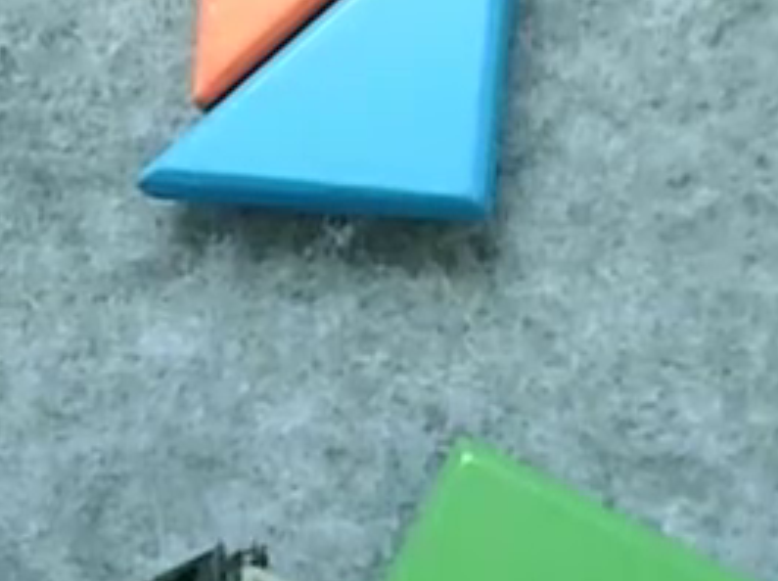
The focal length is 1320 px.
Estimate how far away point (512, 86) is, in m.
0.131
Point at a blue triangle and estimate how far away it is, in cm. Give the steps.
Position in the image: (374, 115)
Edge pixels: (324, 15), (489, 205)
Apparent size = sqrt((489 - 324)^2 + (205 - 15)^2) = 252 px
True size: about 2.4 cm
Depth = focal length * true size / apparent size = 1320 * 2.4 / 252 = 12.6 cm
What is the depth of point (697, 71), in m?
0.128
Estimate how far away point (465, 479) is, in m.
0.122
